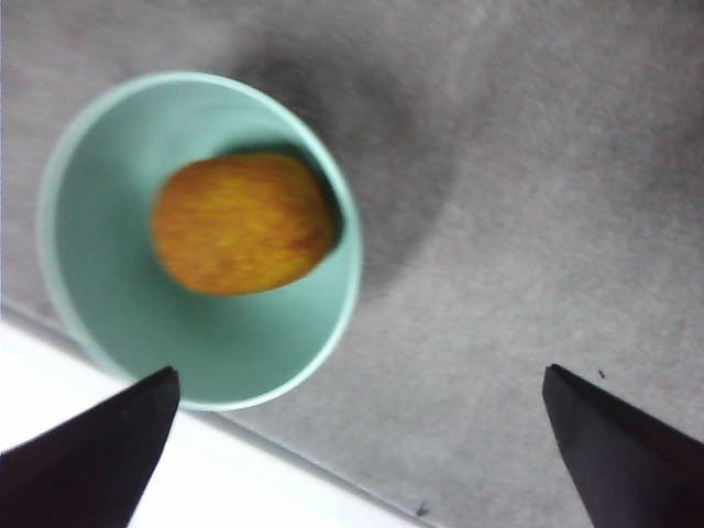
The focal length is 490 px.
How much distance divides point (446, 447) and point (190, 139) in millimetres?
178

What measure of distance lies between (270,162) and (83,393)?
0.601ft

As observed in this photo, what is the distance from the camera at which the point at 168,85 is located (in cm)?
16.9

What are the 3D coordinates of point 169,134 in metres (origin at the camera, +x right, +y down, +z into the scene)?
(-0.076, -0.051, 0.199)

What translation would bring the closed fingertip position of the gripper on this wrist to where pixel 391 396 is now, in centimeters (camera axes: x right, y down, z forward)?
(1.3, 3.3, 10.9)

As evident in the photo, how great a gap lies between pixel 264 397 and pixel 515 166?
0.132 m

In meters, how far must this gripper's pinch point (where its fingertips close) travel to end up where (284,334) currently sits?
0.086

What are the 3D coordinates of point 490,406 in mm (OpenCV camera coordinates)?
(58, 65, 223)

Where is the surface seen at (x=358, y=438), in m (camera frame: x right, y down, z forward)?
(-0.001, 0.085, 0.241)

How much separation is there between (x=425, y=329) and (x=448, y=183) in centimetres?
6.5

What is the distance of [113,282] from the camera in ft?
0.679

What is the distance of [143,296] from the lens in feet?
0.702

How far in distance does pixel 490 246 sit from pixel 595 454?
0.117m

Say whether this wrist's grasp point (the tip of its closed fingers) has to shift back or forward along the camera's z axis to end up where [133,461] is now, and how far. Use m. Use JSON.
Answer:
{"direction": "back", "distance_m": 0.021}

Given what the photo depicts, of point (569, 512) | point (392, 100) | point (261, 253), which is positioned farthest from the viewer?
point (569, 512)

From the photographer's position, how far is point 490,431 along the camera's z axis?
8.90 inches

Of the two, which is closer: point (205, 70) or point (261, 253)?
point (261, 253)

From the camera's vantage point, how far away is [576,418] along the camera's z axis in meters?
0.105

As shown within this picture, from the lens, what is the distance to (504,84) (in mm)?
193

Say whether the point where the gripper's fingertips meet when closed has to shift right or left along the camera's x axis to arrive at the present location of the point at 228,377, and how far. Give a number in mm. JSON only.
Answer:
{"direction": "left", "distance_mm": 53}

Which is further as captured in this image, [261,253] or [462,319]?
[462,319]

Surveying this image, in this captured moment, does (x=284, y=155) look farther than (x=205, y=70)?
No

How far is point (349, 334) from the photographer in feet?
0.755

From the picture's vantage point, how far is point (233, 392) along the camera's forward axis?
0.620 feet

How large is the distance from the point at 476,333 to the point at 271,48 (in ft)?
0.492

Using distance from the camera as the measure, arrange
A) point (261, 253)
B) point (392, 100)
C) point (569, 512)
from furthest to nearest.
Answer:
1. point (569, 512)
2. point (392, 100)
3. point (261, 253)

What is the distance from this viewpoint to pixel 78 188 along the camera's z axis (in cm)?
18.9
